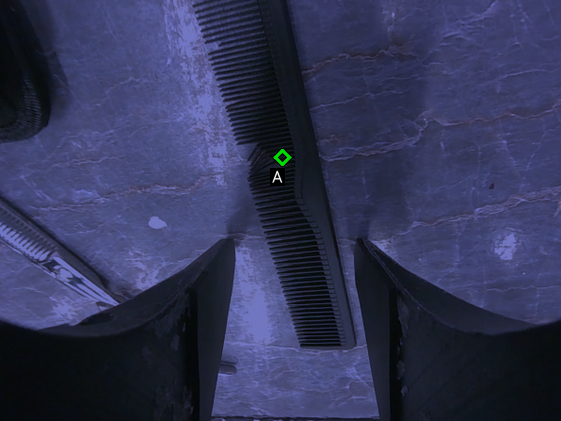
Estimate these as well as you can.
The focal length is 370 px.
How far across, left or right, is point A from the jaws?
Close to 0.4 cm left.
